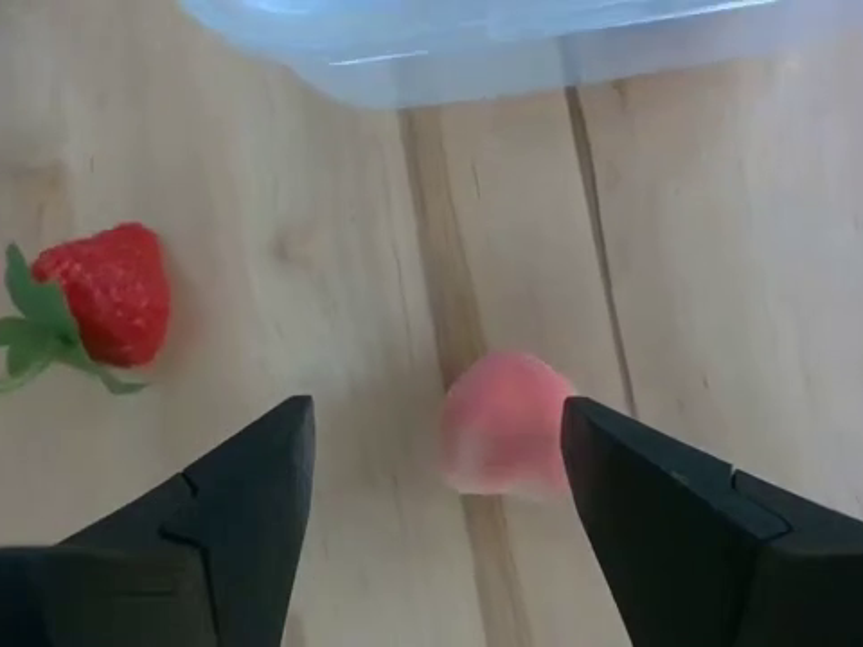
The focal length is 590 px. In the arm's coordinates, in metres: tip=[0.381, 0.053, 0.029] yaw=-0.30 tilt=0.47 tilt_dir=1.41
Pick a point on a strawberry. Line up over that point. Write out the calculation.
Strawberry: at (96, 295)
Spot straight below the gripper: (453, 416)
Gap right in the picture ~ -0.076 m
Gap up in the picture ~ 0.026 m
Picture right, in the arm's axes = (cos(yaw), sin(yaw)) = (cos(-0.30), sin(-0.30)) = (0.955, -0.296)
Picture up, in the arm's axes = (-sin(yaw), cos(yaw)) = (0.296, 0.955)
Move = gap right * picture right + gap up * picture up = -0.076 * (0.955, -0.296) + 0.026 * (0.296, 0.955) = (-0.065, 0.047) m
Target = tip + move = (0.381, 0.053) + (-0.065, 0.047) = (0.316, 0.100) m
Distance to move = sqrt((-0.065)**2 + 0.047**2) = 0.080 m
Already lined up (within 0.02 m)? 0.080 >= 0.02, so no
